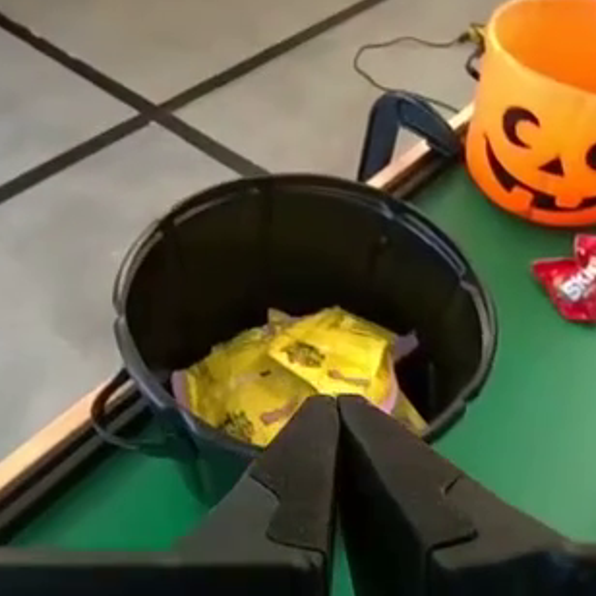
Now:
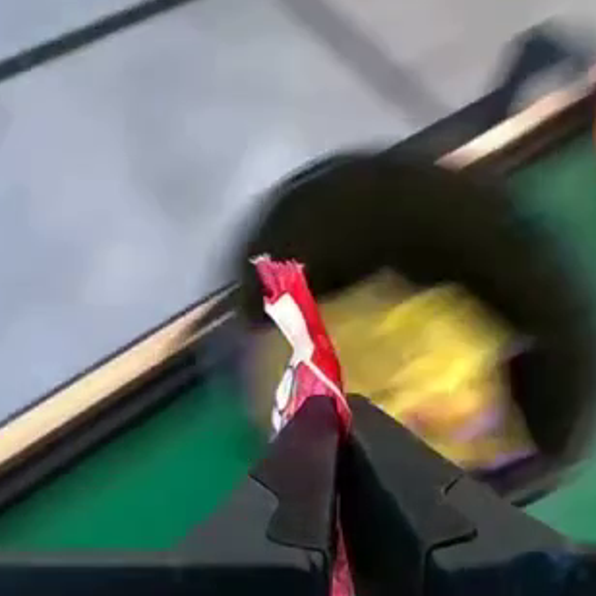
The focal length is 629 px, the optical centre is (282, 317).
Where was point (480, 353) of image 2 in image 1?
[374, 355]
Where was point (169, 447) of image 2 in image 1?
[92, 521]
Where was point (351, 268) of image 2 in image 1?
[245, 306]
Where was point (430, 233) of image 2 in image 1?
[310, 255]
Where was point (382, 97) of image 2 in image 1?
hidden
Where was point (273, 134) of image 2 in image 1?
hidden
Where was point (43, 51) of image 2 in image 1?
out of view
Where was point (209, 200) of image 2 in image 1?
hidden
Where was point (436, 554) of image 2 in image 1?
on the gripper
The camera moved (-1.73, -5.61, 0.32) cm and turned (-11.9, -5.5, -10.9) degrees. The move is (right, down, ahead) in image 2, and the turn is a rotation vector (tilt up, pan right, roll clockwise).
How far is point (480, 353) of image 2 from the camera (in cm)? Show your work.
In image 1: (374, 355)
Lens distortion: small
With the camera's turn undone = (374, 355) rotated by (11.9, 5.5, 10.9) degrees = (441, 247)
Shift in y = 247 - 353 = -106 px
Pixels from centre = 247 - 317 = -70 px
Depth = (focal length * move down - pixels from centre * move ahead) / shift = (629 * (-5.61) - (-70) * 0.32) / (-106) = (-3528.69 - (-22.4)) / (-106) = -3506.29 / (-106) = 33.1 cm
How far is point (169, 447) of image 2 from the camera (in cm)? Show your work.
In image 1: (92, 521)
Lens distortion: small
With the camera's turn undone = (92, 521) rotated by (11.9, 5.5, 10.9) degrees = (141, 350)
Shift in y = 350 - 447 = -97 px
Pixels from centre = 350 - 317 = 33 px
Depth = (focal length * move down - pixels from centre * move ahead) / shift = (629 * (-5.61) - 33 * 0.32) / (-97) = (-3528.69 - 10.56) / (-97) = -3539.25 / (-97) = 36.5 cm
